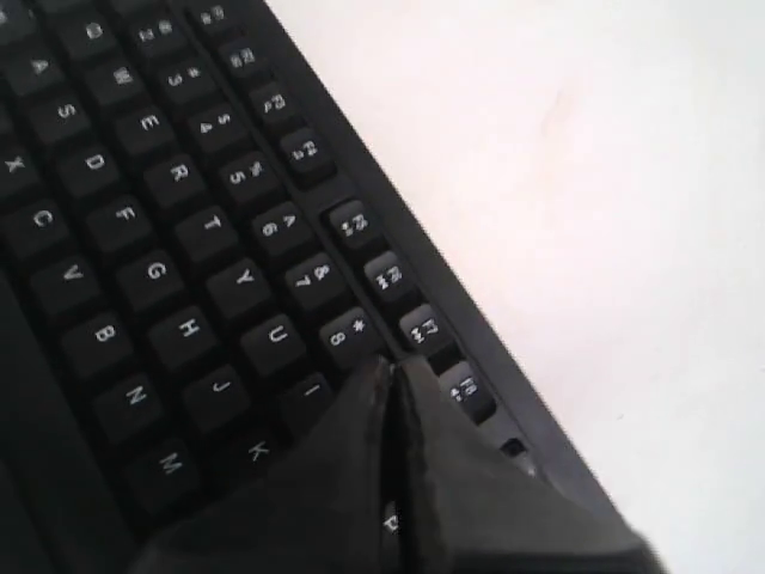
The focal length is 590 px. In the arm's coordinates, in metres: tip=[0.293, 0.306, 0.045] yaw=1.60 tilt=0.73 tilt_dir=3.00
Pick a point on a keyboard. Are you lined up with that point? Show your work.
Keyboard: at (208, 262)
Spot straight below the gripper: (361, 441)
Gap right in the picture ~ -0.045 m
Gap up in the picture ~ 0.047 m
Picture right, in the arm's axes = (cos(yaw), sin(yaw)) = (cos(1.60), sin(1.60)) = (-0.029, 1.000)
Picture up, in the arm's axes = (-sin(yaw), cos(yaw)) = (-1.000, -0.029)
Move = gap right * picture right + gap up * picture up = -0.045 * (-0.029, 1.000) + 0.047 * (-1.000, -0.029) = (-0.046, -0.046) m
New position = tip + move = (0.293, 0.306) + (-0.046, -0.046) = (0.247, 0.260) m
Length of the move = sqrt((-0.046)**2 + (-0.046)**2) = 0.065 m
Lined up (within 0.02 m)? 0.065 >= 0.02, so no
